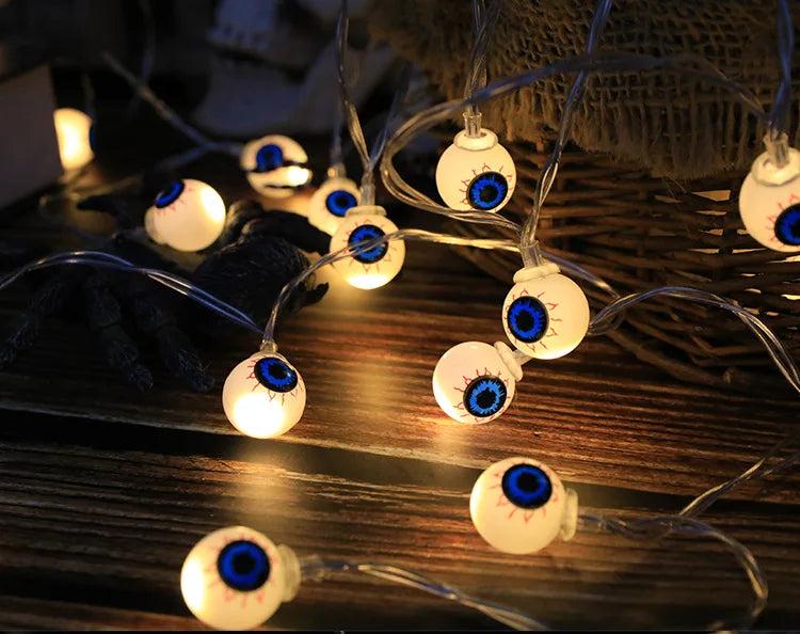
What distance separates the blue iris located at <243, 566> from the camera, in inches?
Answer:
16 inches
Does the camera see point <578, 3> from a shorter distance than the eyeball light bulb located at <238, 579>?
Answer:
no
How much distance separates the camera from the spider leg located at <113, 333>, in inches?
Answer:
22 inches
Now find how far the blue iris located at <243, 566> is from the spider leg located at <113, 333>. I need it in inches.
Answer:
7 inches
